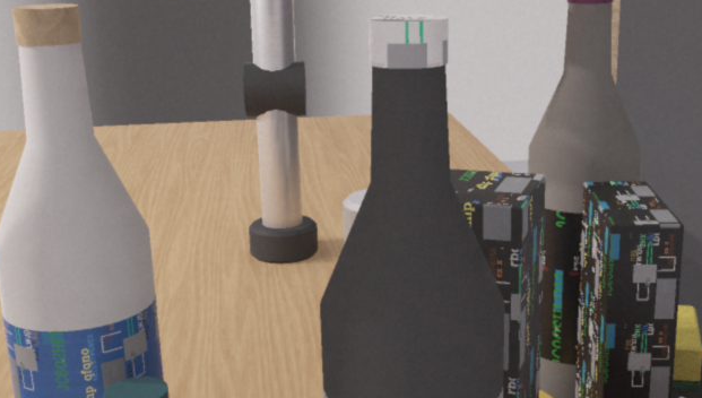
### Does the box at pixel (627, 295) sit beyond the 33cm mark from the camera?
Yes

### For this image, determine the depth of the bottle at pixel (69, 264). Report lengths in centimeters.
46.5

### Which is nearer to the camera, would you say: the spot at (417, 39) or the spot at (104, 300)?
spot at (417, 39)

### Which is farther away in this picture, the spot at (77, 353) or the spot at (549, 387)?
spot at (549, 387)

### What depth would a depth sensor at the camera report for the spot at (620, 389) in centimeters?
54.0

